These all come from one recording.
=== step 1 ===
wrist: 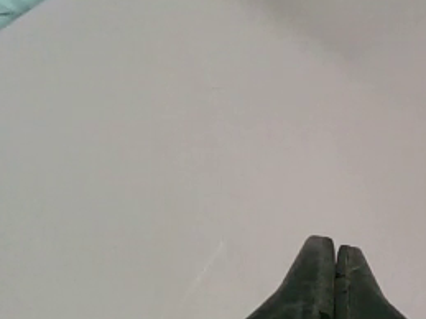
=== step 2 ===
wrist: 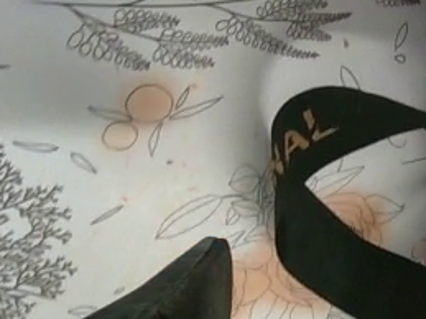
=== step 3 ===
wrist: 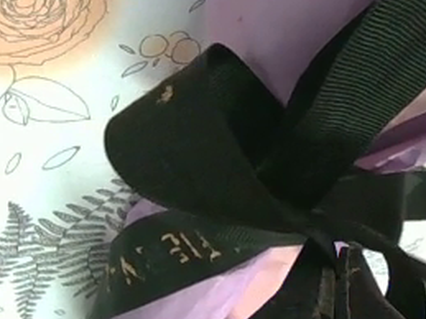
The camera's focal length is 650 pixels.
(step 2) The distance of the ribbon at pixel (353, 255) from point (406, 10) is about 0.074 metres.
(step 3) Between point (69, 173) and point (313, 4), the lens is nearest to point (313, 4).
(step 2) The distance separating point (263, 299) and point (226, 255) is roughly 0.062 metres.
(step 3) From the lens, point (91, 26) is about 0.175 metres away.
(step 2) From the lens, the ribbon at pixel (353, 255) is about 0.191 metres away.
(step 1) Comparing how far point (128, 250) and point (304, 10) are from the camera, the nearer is point (304, 10).
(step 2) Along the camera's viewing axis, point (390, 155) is 0.195 metres out.
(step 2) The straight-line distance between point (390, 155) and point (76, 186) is 0.092 metres.
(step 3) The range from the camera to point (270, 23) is 0.130 metres.
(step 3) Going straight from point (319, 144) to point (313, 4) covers 0.031 metres.
